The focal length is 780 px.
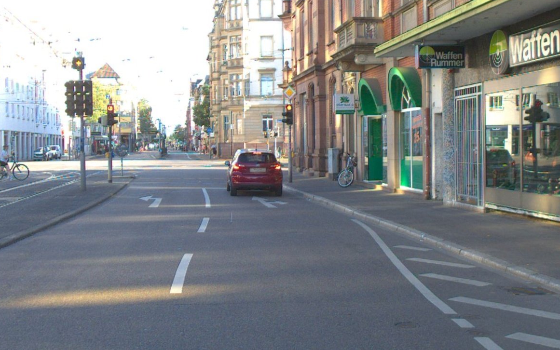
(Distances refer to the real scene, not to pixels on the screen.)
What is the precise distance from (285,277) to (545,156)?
440 inches

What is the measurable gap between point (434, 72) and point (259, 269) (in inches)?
480

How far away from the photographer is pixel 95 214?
18.0 metres

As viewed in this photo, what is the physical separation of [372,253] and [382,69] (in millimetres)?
14640

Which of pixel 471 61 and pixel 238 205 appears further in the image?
pixel 238 205

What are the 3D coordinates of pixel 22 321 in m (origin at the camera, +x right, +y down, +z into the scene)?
(-2.28, 1.24, 6.88)

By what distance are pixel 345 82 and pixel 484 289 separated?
22622mm

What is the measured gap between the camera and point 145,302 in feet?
25.8

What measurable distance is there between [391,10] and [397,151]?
4192mm

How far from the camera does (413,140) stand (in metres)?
22.7

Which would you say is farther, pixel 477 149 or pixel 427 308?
pixel 477 149

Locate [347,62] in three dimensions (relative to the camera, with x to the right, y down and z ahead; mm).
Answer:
(2346, -3758, 27301)

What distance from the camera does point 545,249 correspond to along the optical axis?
37.4 ft

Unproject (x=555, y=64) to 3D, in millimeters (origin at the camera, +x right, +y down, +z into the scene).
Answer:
(4831, -1849, 13733)

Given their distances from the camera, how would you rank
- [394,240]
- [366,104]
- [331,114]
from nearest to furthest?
1. [394,240]
2. [366,104]
3. [331,114]

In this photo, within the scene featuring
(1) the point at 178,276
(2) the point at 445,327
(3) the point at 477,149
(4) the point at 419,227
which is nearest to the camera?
(2) the point at 445,327

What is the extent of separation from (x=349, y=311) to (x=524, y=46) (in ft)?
28.9

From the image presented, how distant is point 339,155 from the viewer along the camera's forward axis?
105 feet

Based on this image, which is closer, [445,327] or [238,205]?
[445,327]

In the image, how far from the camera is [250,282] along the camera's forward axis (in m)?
8.94

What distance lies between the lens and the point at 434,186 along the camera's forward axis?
2093cm

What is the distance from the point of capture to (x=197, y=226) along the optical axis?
15286mm

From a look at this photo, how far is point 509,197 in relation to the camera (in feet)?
51.6
